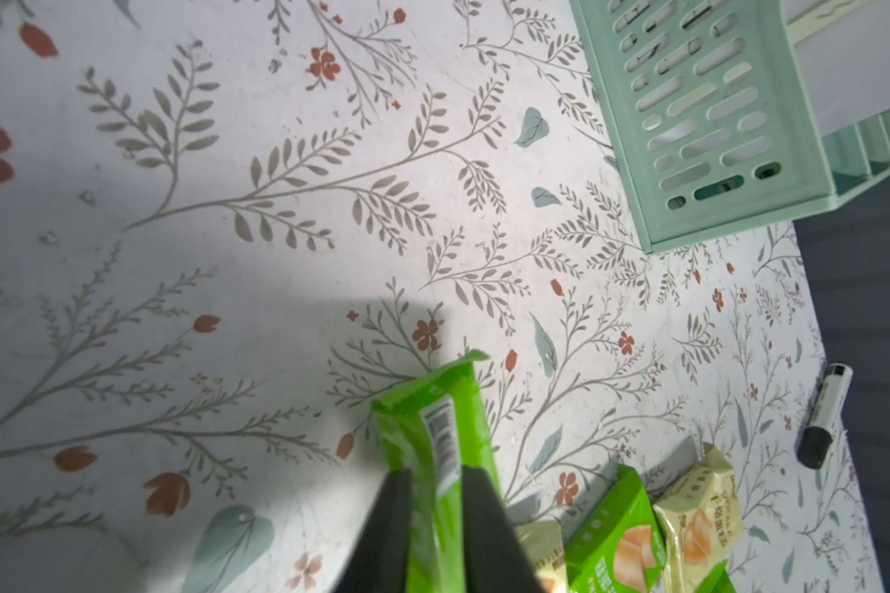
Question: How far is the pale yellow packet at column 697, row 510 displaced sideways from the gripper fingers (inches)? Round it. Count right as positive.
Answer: 6

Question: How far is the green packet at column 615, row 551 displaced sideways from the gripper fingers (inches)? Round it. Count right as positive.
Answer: 3

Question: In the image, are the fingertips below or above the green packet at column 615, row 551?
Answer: Above

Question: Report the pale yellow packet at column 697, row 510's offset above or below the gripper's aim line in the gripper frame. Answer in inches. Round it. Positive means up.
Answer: -4

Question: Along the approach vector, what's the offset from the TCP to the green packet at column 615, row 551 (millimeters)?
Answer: 32

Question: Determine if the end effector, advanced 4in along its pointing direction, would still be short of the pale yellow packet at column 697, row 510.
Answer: No

